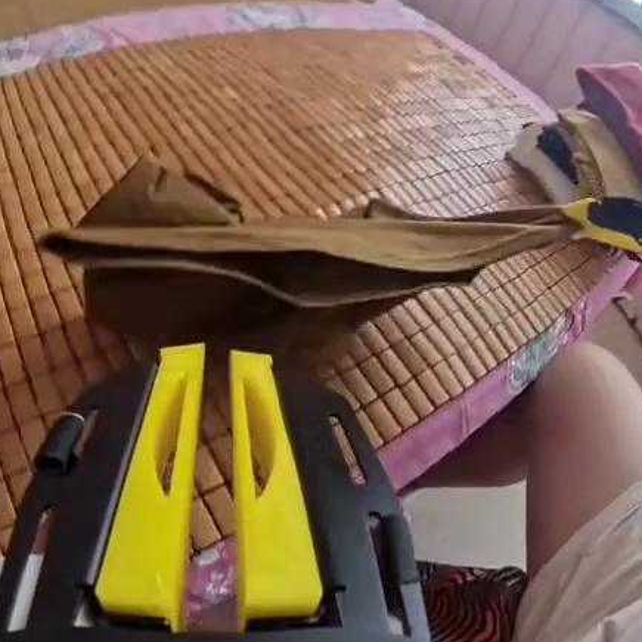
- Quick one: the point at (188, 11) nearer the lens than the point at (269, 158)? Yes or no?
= no
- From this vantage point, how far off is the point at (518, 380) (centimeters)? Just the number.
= 60.2
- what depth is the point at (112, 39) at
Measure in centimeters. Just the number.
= 79.7
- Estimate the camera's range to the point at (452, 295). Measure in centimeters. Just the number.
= 60.0
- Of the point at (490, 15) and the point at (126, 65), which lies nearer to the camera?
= point at (126, 65)
